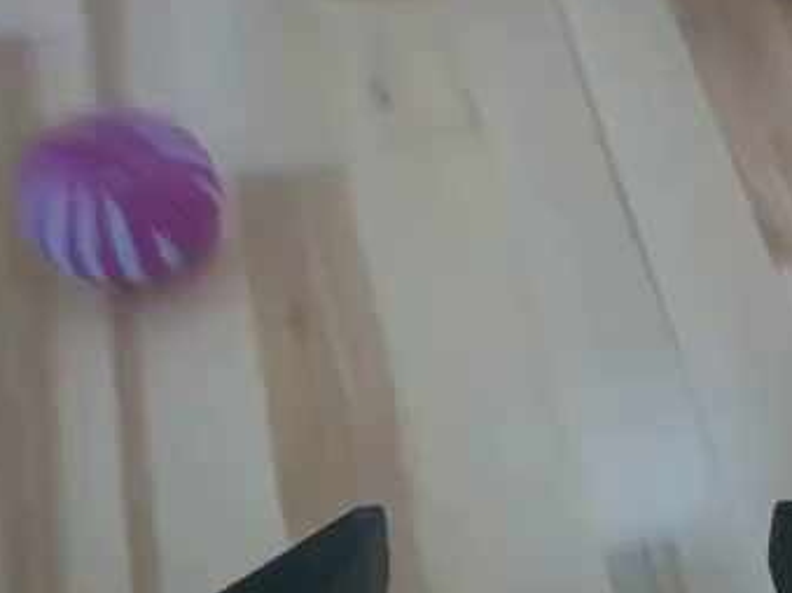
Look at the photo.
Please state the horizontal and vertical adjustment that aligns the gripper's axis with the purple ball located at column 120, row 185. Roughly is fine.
left by 118 mm, up by 39 mm
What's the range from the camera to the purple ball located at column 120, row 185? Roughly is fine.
209 mm
